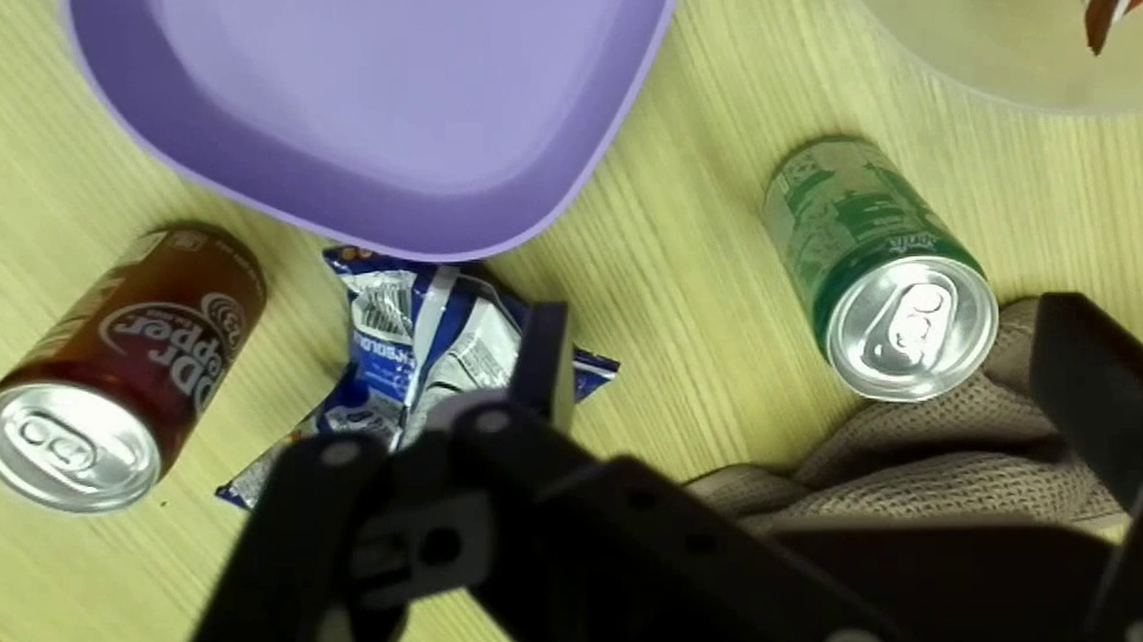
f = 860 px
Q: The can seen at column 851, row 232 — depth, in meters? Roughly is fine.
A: Its depth is about 0.28 m.
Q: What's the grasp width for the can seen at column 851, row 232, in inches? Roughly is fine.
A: Best guess: 2 in.
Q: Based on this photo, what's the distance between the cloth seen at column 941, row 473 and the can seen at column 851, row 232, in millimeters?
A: Best guess: 147 mm.
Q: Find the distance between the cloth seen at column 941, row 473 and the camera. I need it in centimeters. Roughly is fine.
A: Roughly 36 cm.
